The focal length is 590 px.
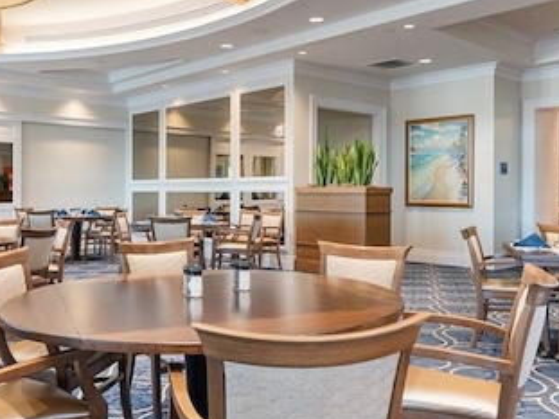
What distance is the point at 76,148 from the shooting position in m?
11.5

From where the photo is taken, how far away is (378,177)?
33.4 feet

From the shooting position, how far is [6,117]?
1035 centimetres

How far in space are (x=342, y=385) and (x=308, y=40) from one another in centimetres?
673

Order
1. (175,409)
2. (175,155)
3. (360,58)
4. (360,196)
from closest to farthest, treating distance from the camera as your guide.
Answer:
(175,409) → (360,196) → (360,58) → (175,155)

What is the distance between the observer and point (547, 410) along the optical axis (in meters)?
3.36

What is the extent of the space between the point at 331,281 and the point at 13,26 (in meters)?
7.80

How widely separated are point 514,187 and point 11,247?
25.3 ft

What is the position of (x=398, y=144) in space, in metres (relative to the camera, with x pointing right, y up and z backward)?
(2.00, 1.11, -10.23)

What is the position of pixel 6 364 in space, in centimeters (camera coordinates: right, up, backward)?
(-108, -61, -228)

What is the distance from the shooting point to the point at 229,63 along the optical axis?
8901mm

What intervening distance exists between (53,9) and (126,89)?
319 centimetres

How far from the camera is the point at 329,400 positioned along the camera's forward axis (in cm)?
134

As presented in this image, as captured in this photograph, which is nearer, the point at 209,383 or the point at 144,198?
the point at 209,383

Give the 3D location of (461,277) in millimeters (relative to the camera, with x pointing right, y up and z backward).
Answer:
(2386, -898, -8080)

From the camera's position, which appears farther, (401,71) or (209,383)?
(401,71)

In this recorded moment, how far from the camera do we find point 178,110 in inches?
433

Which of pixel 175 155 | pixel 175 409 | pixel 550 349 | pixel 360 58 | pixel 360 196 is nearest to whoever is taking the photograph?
pixel 175 409

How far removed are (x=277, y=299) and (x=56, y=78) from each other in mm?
9625

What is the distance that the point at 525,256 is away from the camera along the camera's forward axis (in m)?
4.21

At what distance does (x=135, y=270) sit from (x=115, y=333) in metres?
1.62

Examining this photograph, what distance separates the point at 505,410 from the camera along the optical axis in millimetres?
1945

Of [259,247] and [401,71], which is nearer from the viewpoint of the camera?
[259,247]
